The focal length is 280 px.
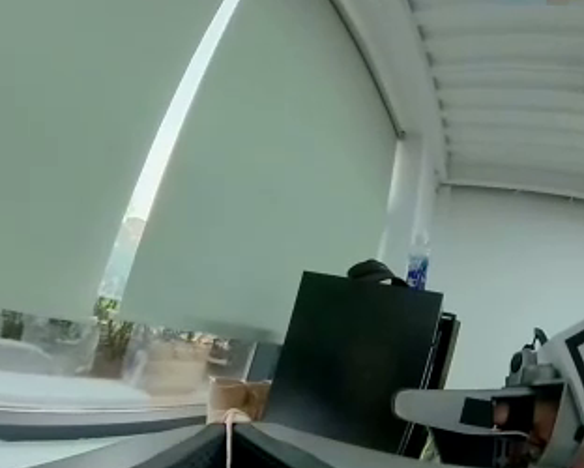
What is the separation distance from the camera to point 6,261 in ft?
1.239

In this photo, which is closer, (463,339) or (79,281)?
(79,281)

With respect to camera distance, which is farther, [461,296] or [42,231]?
[461,296]

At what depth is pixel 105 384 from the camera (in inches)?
29.67

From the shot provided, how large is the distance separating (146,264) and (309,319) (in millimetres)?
438

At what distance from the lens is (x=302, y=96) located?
1.180 metres

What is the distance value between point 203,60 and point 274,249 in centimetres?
67.4

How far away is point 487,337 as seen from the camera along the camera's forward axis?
7.837 ft

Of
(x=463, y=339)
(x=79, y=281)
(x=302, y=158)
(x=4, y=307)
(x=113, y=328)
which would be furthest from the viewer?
(x=463, y=339)

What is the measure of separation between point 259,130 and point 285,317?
740mm

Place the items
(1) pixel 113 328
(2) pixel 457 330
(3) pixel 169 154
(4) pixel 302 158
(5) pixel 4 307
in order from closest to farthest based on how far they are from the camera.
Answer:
(5) pixel 4 307
(3) pixel 169 154
(1) pixel 113 328
(2) pixel 457 330
(4) pixel 302 158

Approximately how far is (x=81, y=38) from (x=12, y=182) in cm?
36.2

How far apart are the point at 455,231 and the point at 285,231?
8.204 ft

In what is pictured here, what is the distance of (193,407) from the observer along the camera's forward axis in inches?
36.84

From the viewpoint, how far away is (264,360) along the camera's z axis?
1.241 meters

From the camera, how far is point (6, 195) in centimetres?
37.5

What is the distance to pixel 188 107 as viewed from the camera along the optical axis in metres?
0.720

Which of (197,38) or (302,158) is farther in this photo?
(302,158)

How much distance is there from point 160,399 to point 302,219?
3.071ft

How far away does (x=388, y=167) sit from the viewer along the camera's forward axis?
2228 millimetres

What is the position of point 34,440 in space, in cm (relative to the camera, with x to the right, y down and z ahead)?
(-63.3, 51.5, 40.0)

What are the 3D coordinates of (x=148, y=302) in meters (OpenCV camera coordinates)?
(-0.359, 0.168, 0.634)

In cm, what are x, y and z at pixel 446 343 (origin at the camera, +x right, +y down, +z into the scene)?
(50.7, 32.9, 84.0)
